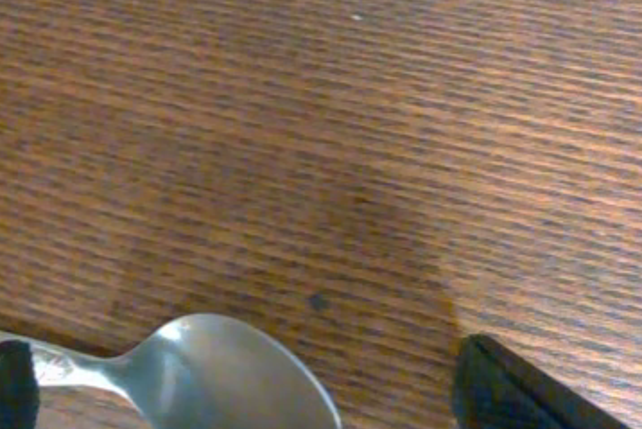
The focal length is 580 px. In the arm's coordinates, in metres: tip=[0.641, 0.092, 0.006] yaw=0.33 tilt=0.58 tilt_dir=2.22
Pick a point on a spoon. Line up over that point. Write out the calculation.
Spoon: at (234, 402)
Going straight down, the gripper lands at: (251, 359)
Error right in the picture ≈ -0.003 m
Error up in the picture ≈ -0.008 m
Picture right, in the arm's axes = (cos(yaw), sin(yaw)) = (cos(0.33), sin(0.33)) = (0.946, 0.324)
Picture up, in the arm's axes = (-sin(yaw), cos(yaw)) = (-0.324, 0.946)
Move = error right * picture right + error up * picture up = -0.003 * (0.946, 0.324) + (-0.008) * (-0.324, 0.946) = (0.000, -0.009) m
New position = tip + move = (0.641, 0.092) + (0.000, -0.009) = (0.641, 0.083) m
Length of the move = sqrt(0.000^2 + (-0.009)^2) = 0.009 m
Lined up before moving (within 0.02 m)? 0.009 < 0.02, so yes
